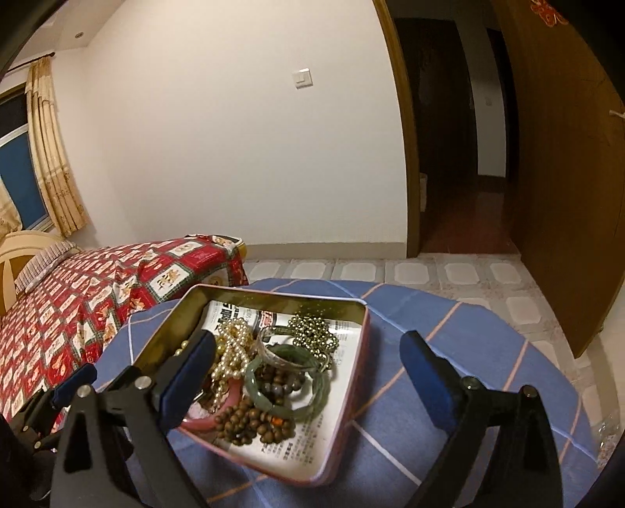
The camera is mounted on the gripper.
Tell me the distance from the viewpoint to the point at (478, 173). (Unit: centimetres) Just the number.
211.3
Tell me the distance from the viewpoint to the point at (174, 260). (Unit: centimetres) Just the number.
47.3
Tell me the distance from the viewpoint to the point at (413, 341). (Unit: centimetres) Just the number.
9.8
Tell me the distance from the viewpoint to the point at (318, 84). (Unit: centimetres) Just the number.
90.8
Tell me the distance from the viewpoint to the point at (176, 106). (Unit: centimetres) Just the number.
110.4
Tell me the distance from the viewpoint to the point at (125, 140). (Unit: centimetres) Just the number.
131.1
